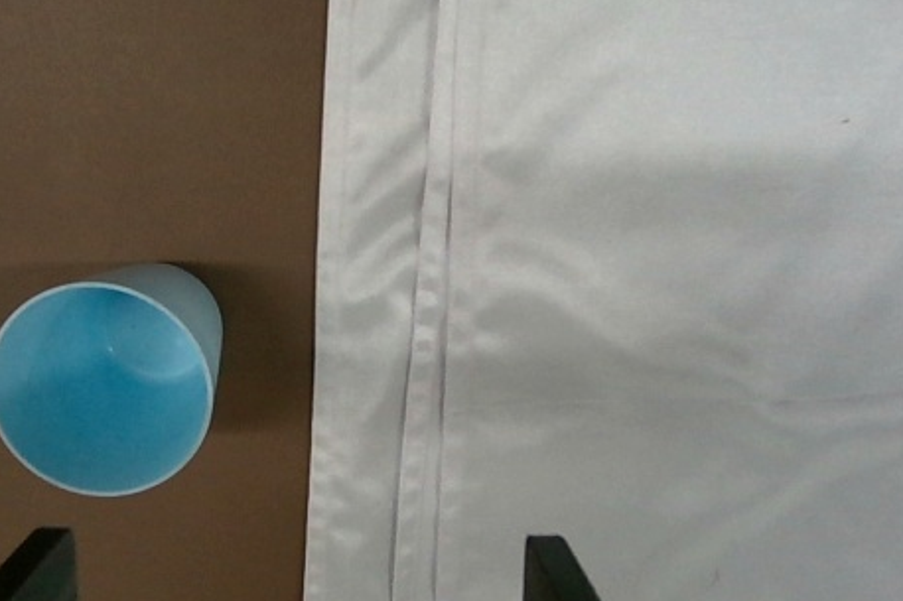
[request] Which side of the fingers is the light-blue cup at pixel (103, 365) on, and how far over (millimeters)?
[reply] Left 96mm
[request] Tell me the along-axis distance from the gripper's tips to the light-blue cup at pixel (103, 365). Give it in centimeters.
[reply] 16.7cm
